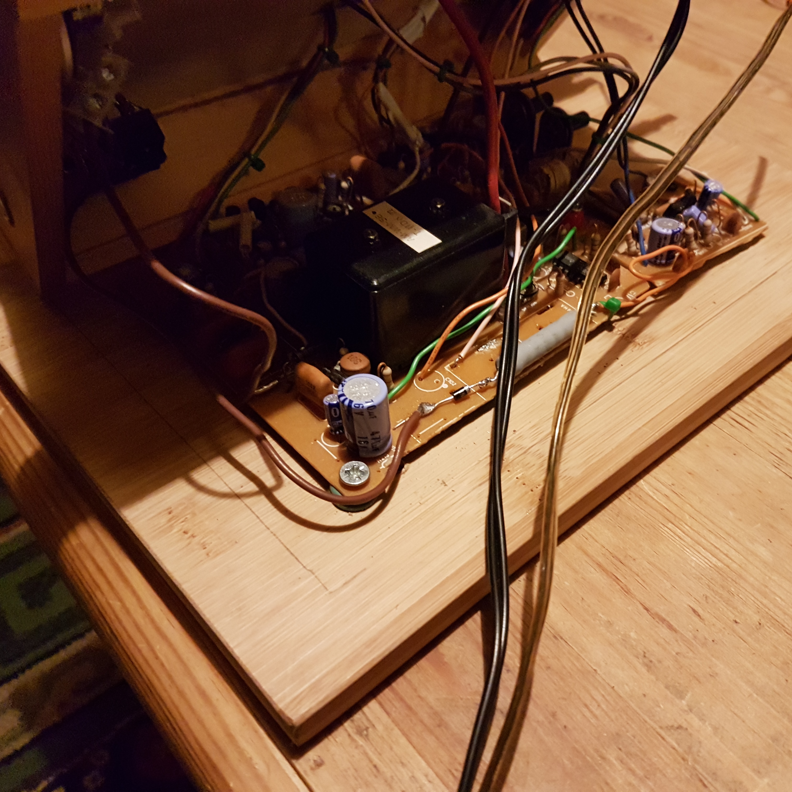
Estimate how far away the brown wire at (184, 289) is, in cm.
20.0
